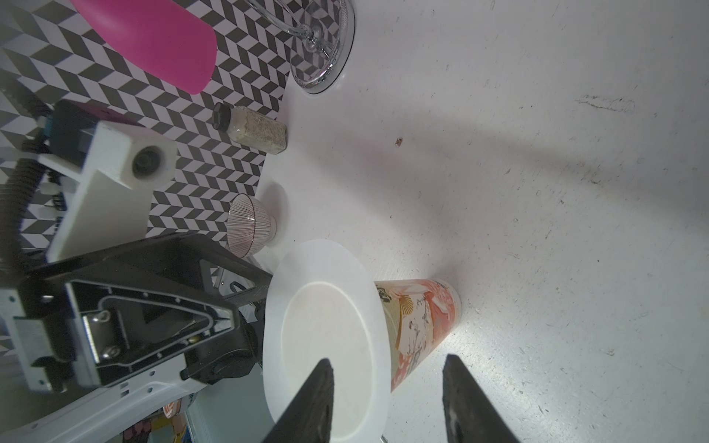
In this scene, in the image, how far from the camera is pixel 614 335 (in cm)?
19.6

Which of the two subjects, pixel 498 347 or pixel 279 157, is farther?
pixel 279 157

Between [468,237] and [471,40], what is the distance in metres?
0.209

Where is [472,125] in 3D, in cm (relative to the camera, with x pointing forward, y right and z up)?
(27.4, 11.3, 10.8)

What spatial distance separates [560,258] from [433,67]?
246 millimetres

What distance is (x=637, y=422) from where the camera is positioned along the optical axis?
18.5 centimetres

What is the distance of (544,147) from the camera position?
23.3 centimetres

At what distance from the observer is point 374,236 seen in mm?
343

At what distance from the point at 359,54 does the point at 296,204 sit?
0.821ft

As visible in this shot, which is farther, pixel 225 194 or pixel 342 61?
pixel 225 194

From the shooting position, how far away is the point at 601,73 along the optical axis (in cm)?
21.2

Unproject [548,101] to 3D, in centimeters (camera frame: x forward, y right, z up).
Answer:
(23.4, 16.8, 11.4)

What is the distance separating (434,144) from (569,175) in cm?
13.6

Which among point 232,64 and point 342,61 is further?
point 232,64

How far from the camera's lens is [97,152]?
0.136 metres

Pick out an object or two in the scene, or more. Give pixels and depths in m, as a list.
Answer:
- leak-proof paper [325,336]: 0.141 m
- striped bowl [252,224]: 0.479 m
- black-capped jar [252,128]: 0.415 m

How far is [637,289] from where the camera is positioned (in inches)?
7.48

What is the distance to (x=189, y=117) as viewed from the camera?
44.1cm
